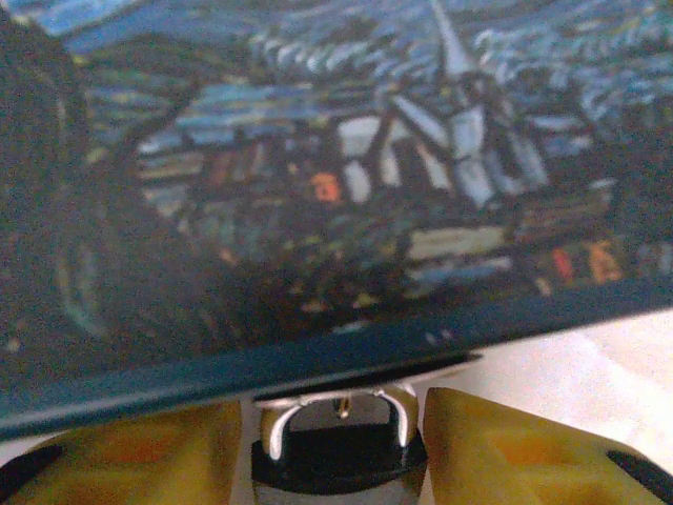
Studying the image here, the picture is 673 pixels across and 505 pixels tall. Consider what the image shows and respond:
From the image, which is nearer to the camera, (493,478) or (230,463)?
(493,478)

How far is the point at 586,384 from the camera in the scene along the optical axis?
0.351 ft

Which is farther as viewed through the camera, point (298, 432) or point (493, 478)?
point (298, 432)

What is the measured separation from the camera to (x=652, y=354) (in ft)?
0.364

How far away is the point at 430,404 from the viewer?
8.2cm

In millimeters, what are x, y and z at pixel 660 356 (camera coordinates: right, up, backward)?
(90, -27, -111)

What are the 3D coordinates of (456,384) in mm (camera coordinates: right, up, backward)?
(32, -33, -105)

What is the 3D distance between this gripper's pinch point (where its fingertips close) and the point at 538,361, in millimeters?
56

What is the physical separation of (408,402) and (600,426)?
64mm

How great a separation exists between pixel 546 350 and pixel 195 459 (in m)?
0.091

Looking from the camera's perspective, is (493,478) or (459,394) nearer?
(493,478)

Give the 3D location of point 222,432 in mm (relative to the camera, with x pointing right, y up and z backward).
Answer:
(-19, -32, -74)

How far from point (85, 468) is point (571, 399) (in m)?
0.108

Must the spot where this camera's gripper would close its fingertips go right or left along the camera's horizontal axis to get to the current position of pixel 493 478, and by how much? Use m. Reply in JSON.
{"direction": "right", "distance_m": 0.022}

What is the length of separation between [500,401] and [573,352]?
0.082ft

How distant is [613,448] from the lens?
64 mm

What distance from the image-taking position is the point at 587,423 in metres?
0.104

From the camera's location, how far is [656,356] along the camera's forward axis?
0.364 ft

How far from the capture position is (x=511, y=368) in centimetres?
10.7

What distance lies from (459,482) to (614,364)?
2.81 inches

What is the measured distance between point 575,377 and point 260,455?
84 millimetres

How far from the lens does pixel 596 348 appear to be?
110 mm

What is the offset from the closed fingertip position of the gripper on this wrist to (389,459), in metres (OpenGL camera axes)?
(0.010, -0.003, 0.019)

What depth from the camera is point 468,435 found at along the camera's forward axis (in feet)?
0.225
